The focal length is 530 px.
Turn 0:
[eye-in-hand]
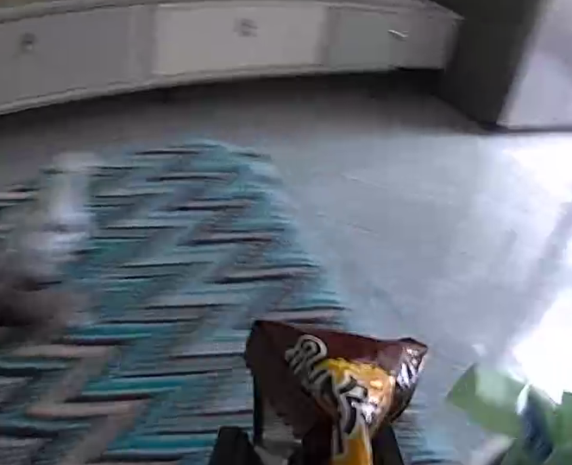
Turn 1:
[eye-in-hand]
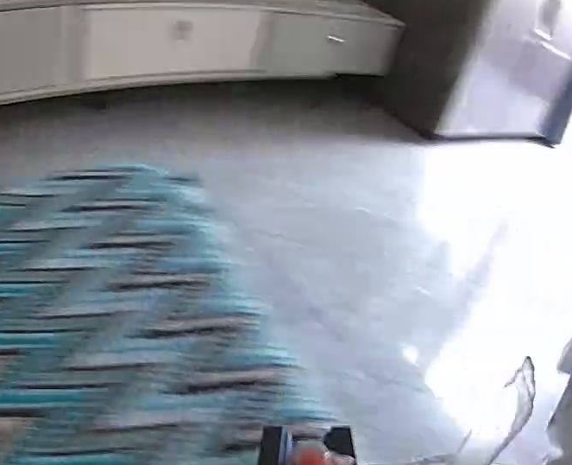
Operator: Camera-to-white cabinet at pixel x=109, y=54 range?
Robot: Approximately 53.0 inches.
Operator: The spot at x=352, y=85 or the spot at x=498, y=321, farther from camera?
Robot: The spot at x=352, y=85 is further.
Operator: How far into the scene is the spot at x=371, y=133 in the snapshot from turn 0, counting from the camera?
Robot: Depth: 65.4 inches.
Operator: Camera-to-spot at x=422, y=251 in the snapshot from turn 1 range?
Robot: I'd estimate 51.4 inches.
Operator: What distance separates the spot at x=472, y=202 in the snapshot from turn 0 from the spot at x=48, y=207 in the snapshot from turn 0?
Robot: I get 51.6 inches.
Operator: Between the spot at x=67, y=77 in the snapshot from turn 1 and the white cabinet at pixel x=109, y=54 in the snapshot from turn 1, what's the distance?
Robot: About 5.1 inches, straight-line.
